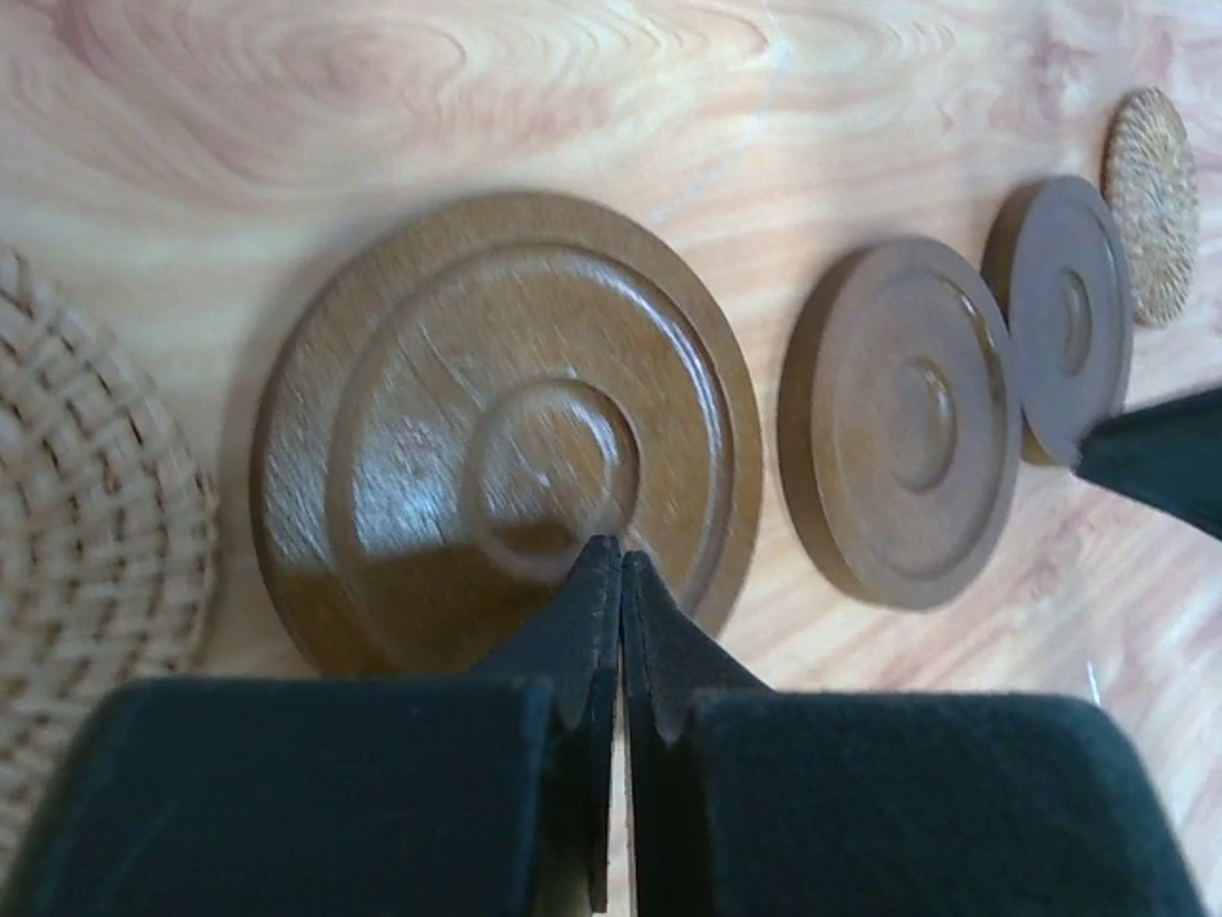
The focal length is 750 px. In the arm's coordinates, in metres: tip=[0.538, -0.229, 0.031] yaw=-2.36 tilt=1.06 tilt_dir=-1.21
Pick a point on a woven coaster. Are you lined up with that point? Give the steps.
Woven coaster: at (77, 516)
Going straight down, the gripper lands at: (604, 556)
Offset right in the image ~ -0.088 m
Offset up in the image ~ 0.007 m
Image right, in the arm's axes = (cos(yaw), sin(yaw)) = (cos(-2.36), sin(-2.36)) = (-0.710, -0.704)
Image up, in the arm's axes = (-sin(yaw), cos(yaw)) = (0.704, -0.710)
Move = offset right * image right + offset up * image up = -0.088 * (-0.710, -0.704) + 0.007 * (0.704, -0.710) = (0.067, 0.057) m
Target = tip + move = (0.538, -0.229) + (0.067, 0.057) = (0.605, -0.172) m
Length of the move = sqrt(0.067**2 + 0.057**2) = 0.088 m
Lined up (within 0.02 m)? 0.088 >= 0.02, so no
